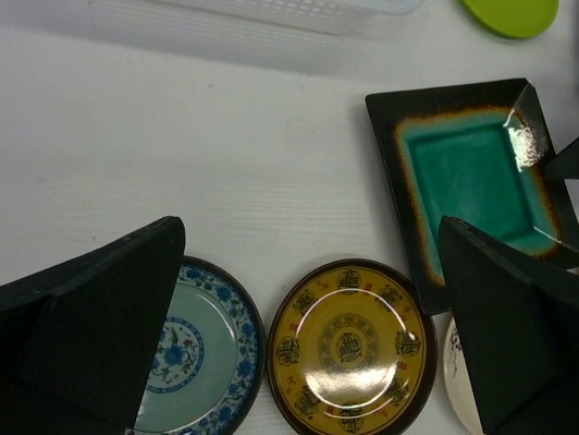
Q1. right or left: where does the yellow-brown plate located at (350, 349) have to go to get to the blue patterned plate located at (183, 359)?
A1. left

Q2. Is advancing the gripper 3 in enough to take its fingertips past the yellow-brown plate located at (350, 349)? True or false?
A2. True

